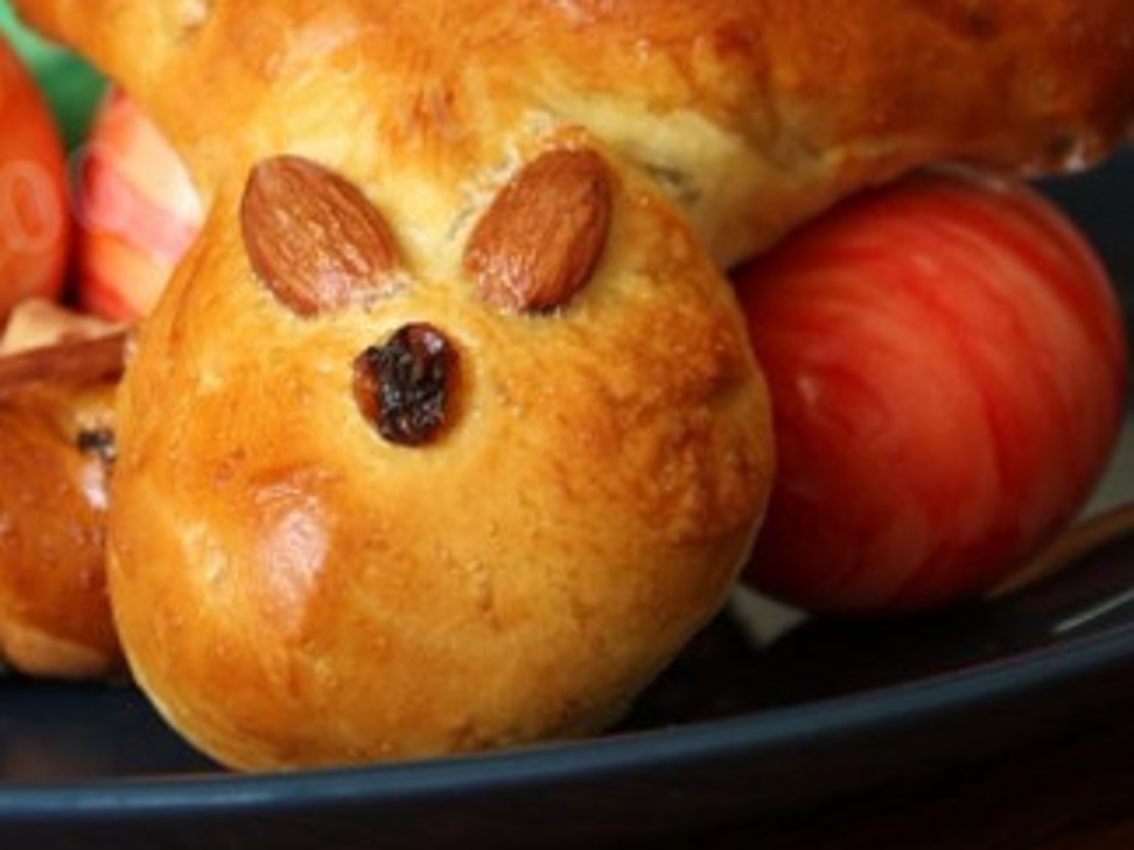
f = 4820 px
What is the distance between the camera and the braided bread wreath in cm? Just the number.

41.9

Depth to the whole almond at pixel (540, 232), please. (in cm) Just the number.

41.8

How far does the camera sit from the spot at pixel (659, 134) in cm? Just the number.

43.7

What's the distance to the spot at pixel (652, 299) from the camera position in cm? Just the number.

42.2

